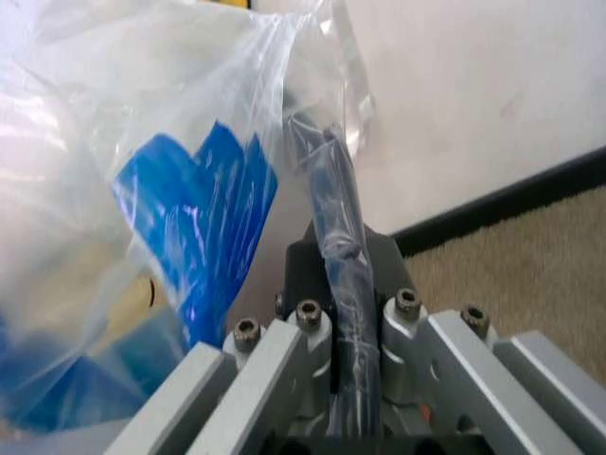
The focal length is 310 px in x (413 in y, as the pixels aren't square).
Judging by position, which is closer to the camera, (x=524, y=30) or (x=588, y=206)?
(x=524, y=30)

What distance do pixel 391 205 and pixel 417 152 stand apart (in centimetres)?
7.9

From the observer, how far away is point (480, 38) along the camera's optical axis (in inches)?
15.13

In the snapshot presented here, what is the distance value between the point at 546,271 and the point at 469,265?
3.94 inches

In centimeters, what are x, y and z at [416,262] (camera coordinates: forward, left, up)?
(54.7, -20.5, -4.5)

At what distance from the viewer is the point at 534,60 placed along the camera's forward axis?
39.3 centimetres

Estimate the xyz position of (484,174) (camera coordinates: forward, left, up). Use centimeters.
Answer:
(47.7, -28.7, 6.2)

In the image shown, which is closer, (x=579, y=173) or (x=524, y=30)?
(x=524, y=30)

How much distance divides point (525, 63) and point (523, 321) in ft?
0.845

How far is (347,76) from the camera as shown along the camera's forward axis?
14.83 inches

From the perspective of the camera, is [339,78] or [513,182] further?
[513,182]

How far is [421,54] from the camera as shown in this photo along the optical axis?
1.302 feet

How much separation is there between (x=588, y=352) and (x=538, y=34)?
0.973ft

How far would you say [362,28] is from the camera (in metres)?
0.386

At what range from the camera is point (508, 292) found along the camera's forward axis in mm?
446

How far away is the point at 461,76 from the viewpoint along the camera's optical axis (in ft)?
1.337

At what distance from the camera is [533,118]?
43.0cm

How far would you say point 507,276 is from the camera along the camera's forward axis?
0.460 m

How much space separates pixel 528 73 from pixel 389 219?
240 millimetres

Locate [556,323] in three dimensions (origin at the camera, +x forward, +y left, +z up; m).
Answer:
(0.397, -0.333, -0.094)

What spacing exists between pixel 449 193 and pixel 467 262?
0.295 ft
